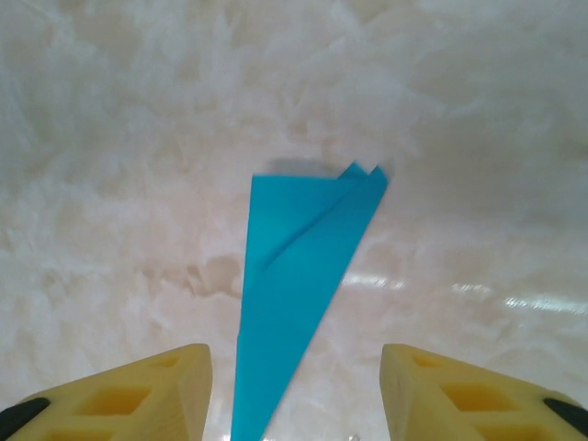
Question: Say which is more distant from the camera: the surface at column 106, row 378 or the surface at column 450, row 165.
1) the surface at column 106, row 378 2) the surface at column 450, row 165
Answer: 2

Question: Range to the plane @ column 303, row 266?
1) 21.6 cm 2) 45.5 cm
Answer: 1

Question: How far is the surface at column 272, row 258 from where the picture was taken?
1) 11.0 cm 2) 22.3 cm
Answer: 2

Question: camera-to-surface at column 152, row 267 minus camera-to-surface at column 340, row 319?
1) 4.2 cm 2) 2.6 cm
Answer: 1

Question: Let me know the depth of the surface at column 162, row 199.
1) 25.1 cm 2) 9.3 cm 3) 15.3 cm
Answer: 1

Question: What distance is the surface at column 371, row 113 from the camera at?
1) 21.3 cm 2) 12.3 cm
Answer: 1

